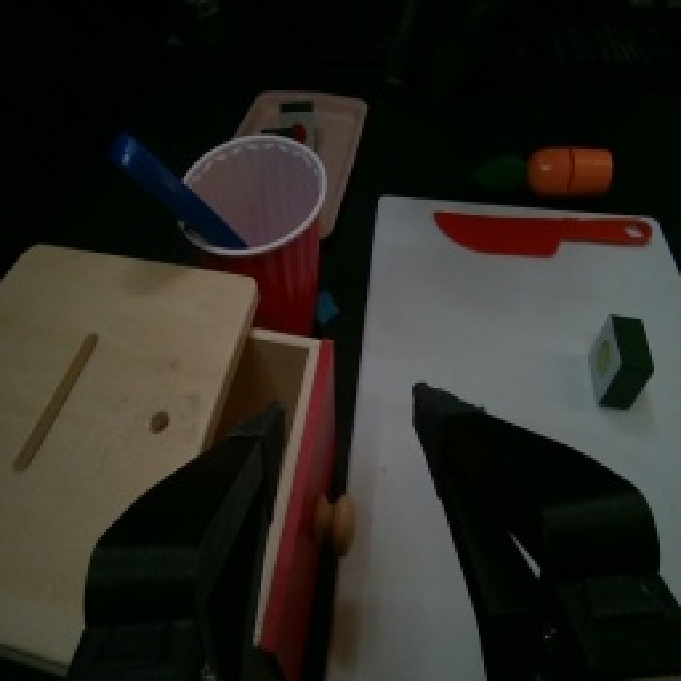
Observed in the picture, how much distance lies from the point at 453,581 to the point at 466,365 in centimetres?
11.6

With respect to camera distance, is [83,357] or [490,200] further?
[490,200]

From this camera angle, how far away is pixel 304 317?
0.893ft

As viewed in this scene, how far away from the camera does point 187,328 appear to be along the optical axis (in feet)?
0.60

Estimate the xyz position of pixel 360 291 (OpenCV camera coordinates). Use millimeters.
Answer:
(16, -35, 338)

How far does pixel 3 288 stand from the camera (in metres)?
0.20

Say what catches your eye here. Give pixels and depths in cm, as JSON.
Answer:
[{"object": "wooden box", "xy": [107, 400], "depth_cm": 16.6}]

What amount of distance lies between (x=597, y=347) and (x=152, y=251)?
367mm

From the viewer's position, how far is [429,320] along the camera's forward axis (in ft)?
1.05

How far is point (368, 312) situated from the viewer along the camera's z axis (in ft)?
1.07

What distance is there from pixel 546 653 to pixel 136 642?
0.07 metres

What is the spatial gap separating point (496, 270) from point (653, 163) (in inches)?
8.47

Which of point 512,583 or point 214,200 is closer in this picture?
point 512,583

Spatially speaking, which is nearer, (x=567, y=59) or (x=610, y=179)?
(x=610, y=179)

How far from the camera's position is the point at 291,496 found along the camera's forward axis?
158mm

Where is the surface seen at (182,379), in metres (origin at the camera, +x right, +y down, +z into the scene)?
(-0.066, 0.010, 0.170)

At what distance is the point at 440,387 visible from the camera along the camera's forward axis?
290 millimetres

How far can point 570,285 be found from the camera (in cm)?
33.1
